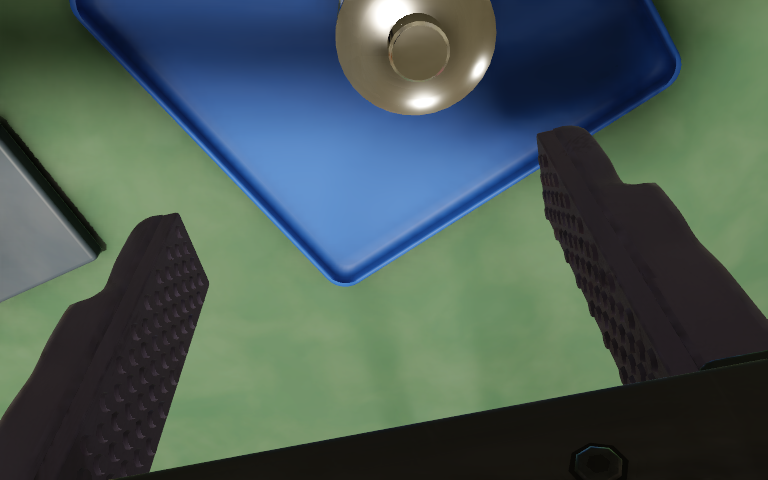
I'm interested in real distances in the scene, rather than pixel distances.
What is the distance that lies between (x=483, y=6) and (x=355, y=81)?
0.168 ft

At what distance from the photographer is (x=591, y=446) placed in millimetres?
59

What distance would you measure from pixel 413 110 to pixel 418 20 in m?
0.038

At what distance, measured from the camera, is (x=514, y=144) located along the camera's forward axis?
1.167 feet

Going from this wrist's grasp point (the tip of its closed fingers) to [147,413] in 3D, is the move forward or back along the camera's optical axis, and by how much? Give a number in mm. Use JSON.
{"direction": "back", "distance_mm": 35}

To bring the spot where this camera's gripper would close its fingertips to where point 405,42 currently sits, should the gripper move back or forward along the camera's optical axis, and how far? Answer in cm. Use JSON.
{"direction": "forward", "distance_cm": 7.4}

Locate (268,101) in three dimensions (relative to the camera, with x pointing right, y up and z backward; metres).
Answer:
(-0.056, 0.068, -0.340)

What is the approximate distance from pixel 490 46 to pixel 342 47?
0.052 meters

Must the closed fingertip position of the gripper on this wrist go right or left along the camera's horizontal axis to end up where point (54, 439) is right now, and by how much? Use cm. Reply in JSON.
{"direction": "left", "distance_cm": 4.1}

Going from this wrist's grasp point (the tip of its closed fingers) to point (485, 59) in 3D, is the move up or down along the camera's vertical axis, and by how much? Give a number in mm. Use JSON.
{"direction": "up", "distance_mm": 58}

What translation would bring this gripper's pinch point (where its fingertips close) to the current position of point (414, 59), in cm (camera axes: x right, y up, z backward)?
(1.5, 5.4, -7.7)

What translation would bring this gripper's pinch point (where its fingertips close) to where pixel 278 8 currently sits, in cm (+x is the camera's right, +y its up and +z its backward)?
(-4.4, 9.9, -16.5)

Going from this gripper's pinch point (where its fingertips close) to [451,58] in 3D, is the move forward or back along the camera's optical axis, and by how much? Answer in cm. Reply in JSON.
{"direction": "forward", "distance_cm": 9.0}

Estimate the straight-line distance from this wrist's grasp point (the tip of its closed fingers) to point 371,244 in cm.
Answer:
23.2

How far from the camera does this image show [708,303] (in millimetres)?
89

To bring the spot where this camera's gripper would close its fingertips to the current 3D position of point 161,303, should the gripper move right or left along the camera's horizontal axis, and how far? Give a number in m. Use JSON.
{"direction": "left", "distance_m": 0.037}

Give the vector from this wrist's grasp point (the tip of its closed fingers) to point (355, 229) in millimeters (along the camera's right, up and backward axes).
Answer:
(-11, 0, -227)

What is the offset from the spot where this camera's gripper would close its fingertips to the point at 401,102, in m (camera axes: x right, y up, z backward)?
(0.011, 0.044, -0.099)

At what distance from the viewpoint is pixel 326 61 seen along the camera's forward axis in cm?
33.0

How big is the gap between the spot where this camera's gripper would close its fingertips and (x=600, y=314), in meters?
0.058
